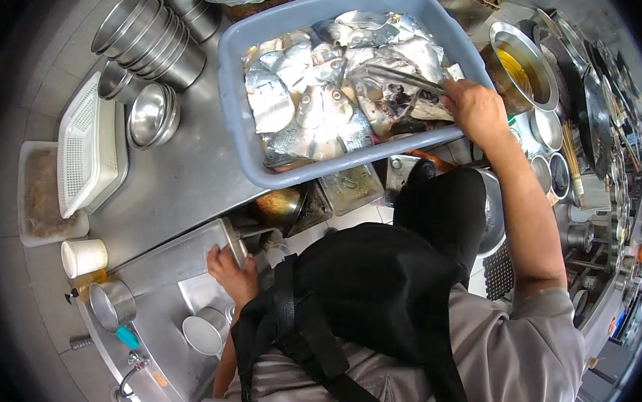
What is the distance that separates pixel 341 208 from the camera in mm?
976

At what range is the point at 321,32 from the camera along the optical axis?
1.270ft

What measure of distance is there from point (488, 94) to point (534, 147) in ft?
1.746

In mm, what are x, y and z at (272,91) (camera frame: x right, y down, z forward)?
(-92, -206, 390)

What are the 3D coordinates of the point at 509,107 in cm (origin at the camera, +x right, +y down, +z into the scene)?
(54.3, -27.3, 44.9)

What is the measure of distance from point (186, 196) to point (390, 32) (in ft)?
1.931

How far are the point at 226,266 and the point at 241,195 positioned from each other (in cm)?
15.5

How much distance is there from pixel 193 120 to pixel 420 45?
56.8cm

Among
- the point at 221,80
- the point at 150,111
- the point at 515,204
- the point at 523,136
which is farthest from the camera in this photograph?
the point at 523,136

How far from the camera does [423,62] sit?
34.9 cm

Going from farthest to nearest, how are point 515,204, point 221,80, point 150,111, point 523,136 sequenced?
point 523,136
point 150,111
point 221,80
point 515,204

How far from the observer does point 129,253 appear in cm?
50.0

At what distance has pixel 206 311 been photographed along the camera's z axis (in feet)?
2.723

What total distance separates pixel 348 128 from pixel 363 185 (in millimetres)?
595

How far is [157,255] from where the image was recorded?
1.629 ft

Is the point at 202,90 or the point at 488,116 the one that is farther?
the point at 202,90

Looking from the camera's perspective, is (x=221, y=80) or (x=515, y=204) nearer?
(x=515, y=204)

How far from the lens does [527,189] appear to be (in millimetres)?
215

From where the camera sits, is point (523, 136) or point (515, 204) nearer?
point (515, 204)

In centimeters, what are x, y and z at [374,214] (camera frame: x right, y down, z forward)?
(30.7, 7.9, 129.0)

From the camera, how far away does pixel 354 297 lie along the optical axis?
217 mm

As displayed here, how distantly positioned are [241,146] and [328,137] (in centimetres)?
14.8

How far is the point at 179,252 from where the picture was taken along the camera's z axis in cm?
49.8
